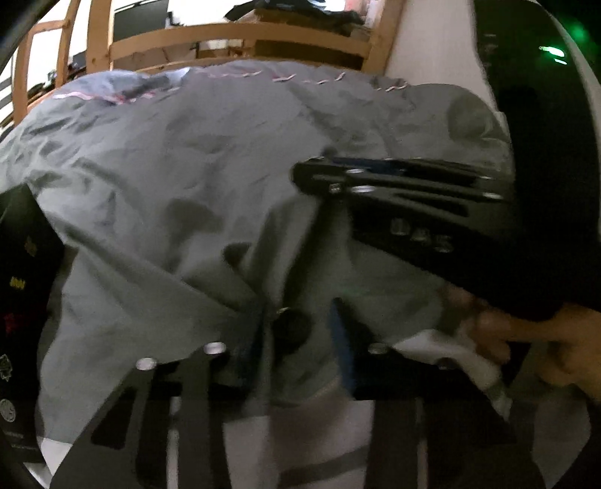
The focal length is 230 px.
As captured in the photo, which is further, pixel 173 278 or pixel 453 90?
pixel 453 90

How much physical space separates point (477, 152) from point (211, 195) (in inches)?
17.68

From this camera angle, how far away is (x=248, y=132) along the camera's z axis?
22.1 centimetres

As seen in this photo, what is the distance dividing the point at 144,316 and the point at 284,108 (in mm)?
293

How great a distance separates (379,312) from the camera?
114 millimetres

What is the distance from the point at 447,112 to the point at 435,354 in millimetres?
510

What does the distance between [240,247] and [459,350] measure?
127 millimetres

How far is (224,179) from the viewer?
169mm

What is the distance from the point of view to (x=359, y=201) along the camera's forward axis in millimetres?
69

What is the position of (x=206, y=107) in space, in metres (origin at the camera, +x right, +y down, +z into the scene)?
(-0.121, -0.189, 0.245)

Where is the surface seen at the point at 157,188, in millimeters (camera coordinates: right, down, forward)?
(-106, -47, 147)

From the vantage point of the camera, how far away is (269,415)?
0.270ft

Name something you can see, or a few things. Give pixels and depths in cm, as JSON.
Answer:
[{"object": "grey duvet", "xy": [169, 181], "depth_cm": 15.4}]

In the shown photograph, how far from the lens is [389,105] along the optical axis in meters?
0.302

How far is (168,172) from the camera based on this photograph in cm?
16.0

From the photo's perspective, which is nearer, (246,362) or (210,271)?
(246,362)

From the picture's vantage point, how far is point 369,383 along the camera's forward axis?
0.061 meters
